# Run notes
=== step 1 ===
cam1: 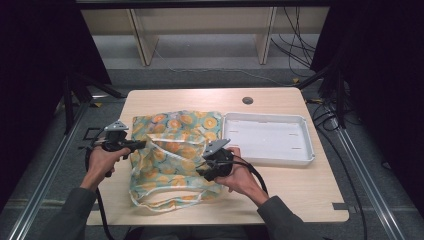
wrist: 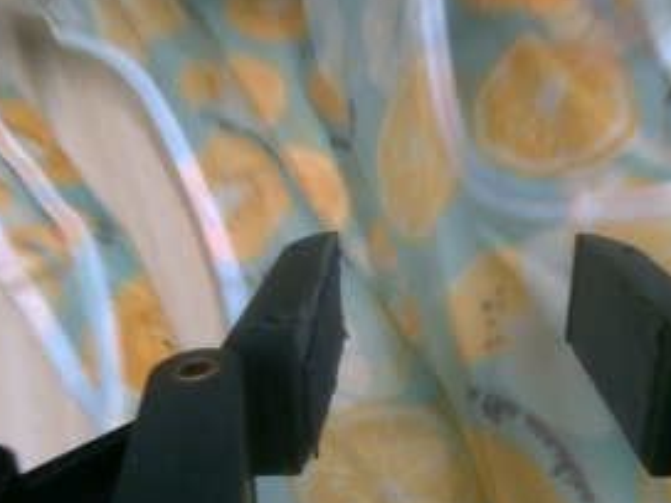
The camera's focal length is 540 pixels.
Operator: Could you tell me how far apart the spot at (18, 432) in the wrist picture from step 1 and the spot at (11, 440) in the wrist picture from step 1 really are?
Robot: 0.1 inches.
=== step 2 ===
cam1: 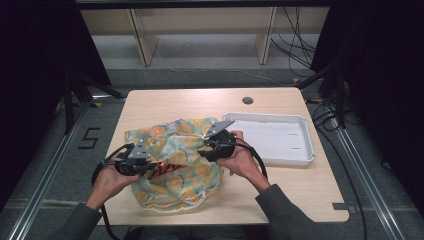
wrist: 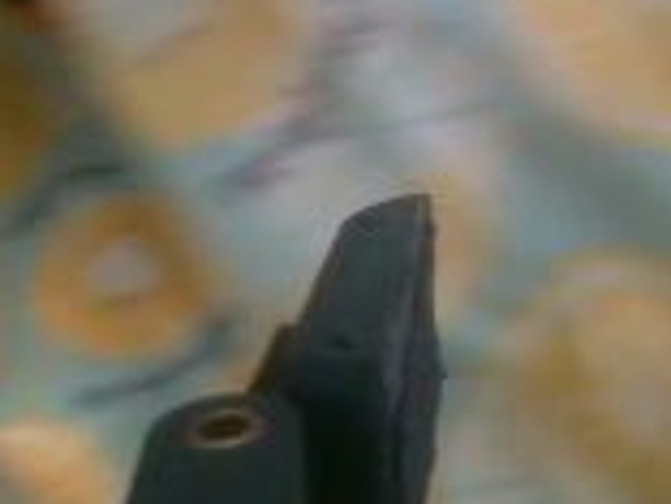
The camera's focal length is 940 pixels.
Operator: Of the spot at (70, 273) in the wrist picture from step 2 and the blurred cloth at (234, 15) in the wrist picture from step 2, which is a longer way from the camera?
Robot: The spot at (70, 273) in the wrist picture from step 2.
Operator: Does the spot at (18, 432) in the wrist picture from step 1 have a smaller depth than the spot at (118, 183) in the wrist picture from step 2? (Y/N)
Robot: Y.
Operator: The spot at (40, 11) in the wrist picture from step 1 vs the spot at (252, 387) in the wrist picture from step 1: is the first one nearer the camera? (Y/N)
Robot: N.
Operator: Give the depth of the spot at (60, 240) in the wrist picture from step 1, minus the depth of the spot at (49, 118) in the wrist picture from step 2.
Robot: -2.7 inches.
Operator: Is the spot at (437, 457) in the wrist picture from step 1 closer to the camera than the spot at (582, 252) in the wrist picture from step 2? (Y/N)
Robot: Y.
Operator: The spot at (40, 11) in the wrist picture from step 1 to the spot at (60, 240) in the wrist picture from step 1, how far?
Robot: 4.5 inches.
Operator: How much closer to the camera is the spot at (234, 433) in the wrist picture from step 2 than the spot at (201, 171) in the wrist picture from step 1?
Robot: 5.4 inches.
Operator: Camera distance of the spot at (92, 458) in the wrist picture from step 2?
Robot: 8.8 inches.
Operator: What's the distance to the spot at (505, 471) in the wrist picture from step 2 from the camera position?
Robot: 7.5 inches.
